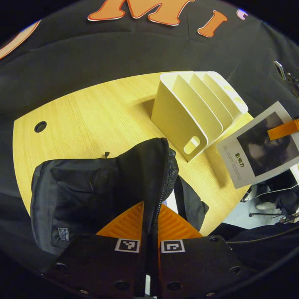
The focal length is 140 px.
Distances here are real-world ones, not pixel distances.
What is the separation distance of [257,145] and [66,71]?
68.9 centimetres

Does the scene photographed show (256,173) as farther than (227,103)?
No

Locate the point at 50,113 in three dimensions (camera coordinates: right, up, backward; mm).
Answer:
(-415, 175, -430)

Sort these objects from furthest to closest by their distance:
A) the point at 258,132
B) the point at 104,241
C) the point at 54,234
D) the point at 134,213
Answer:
1. the point at 258,132
2. the point at 54,234
3. the point at 134,213
4. the point at 104,241

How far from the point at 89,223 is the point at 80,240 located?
0.25m

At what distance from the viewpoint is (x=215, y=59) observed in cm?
61.7

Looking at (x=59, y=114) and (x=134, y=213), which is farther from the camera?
(x=59, y=114)

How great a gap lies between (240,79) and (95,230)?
51.43 inches

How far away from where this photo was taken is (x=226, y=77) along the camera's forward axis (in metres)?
0.82

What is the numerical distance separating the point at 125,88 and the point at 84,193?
536mm

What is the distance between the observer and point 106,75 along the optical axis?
50.3cm

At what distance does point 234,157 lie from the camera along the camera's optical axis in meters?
0.33

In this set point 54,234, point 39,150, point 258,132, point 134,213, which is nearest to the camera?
point 134,213

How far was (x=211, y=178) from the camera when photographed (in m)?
0.41

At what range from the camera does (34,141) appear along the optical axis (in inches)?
14.26

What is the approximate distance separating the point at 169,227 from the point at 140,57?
2.223 ft

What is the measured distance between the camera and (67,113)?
44.1cm

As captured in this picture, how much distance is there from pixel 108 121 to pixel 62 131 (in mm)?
176

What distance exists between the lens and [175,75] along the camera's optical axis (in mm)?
345

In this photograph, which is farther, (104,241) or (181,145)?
(181,145)

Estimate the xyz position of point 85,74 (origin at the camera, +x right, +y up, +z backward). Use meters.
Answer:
(-0.266, 0.360, -0.428)

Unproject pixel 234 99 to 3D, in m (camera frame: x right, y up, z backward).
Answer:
(0.339, 0.228, -0.416)

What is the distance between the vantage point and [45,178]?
0.823 feet
